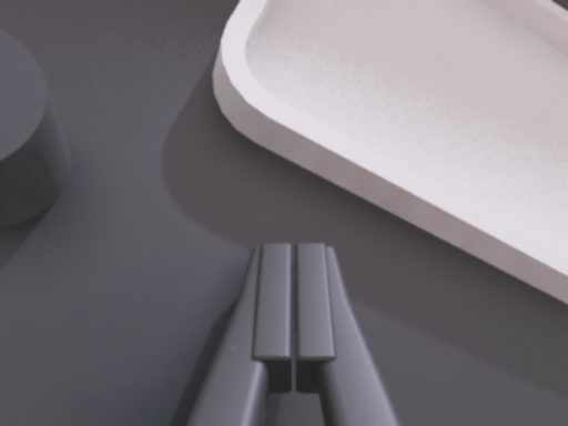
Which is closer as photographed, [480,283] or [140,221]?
[140,221]

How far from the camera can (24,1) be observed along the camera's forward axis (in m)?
0.12

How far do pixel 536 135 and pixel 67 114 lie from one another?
6.70 inches

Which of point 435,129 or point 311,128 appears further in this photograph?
point 435,129

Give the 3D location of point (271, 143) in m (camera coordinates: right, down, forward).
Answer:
(-0.004, -0.021, 0.126)

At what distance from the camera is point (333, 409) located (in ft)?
0.23

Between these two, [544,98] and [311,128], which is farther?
[544,98]

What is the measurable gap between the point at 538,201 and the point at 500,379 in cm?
6.8

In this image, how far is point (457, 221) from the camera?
0.13 metres

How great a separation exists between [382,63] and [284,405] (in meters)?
0.12

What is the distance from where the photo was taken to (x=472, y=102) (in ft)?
0.53

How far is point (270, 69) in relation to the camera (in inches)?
5.33

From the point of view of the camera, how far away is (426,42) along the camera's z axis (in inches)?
6.45

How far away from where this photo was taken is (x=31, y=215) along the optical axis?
0.10m

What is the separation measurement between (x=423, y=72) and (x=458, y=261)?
0.07m

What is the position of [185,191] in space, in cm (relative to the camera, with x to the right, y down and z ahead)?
(-2.8, -0.6, 11.6)

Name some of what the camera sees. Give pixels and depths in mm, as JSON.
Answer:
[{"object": "tray", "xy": [421, 112], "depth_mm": 151}]

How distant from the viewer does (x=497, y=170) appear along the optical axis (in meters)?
0.15
